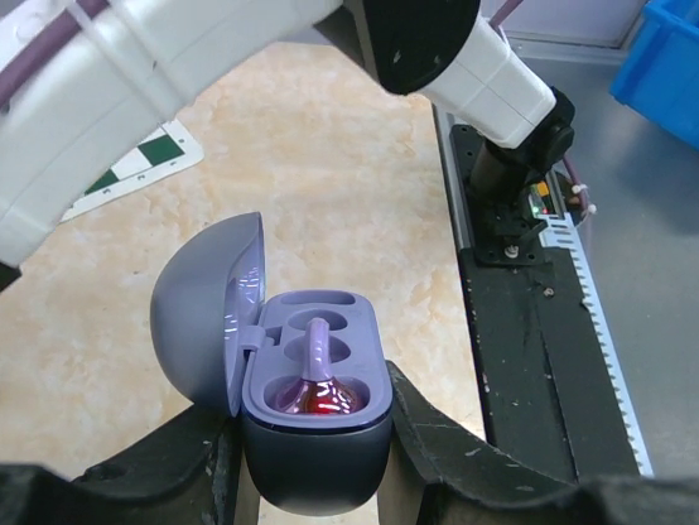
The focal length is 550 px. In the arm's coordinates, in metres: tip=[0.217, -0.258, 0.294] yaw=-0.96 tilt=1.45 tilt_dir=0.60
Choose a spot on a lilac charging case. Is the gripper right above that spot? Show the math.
Lilac charging case: pixel (227, 337)
Going straight down, the gripper lands at: (316, 373)
Gap right in the picture: about -0.018 m
Gap up in the picture: about -0.018 m (as if seen from straight overhead; perspective puts the point's pixel above the landing spot)
Picture right, in the arm's axes = (cos(yaw), sin(yaw)) = (cos(-0.96), sin(-0.96)) = (0.574, -0.819)
Picture up, in the arm's axes = (-sin(yaw), cos(yaw)) = (0.819, 0.574)
Move = gap right * picture right + gap up * picture up = -0.018 * (0.574, -0.819) + (-0.018) * (0.819, 0.574) = (-0.025, 0.004) m
Goal = tip + move = (0.217, -0.258) + (-0.025, 0.004) = (0.192, -0.254) m
Length of the move = sqrt((-0.025)^2 + 0.004^2) = 0.025 m
Lined up (within 0.02 m)? 0.025 >= 0.02, so no
